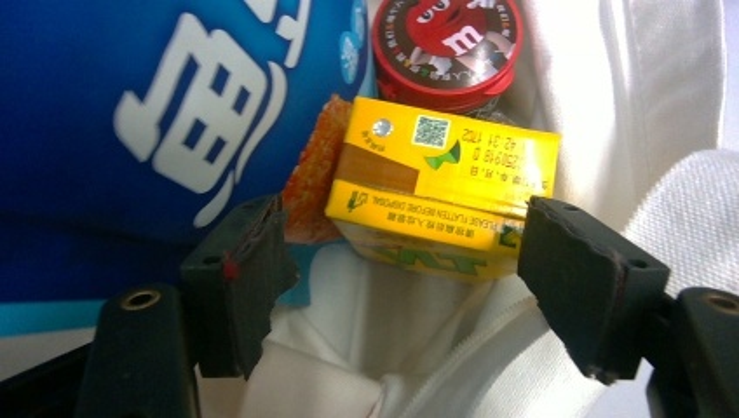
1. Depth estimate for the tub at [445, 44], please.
Roughly 15.7cm.
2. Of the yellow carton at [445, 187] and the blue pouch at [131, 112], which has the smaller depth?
The blue pouch.
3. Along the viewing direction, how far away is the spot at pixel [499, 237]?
Roughly 10.5cm.
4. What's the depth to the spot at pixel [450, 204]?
Roughly 10.9cm.
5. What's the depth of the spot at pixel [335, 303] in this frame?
Roughly 20.8cm.
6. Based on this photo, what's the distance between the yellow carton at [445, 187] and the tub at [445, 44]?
Roughly 7.9cm.
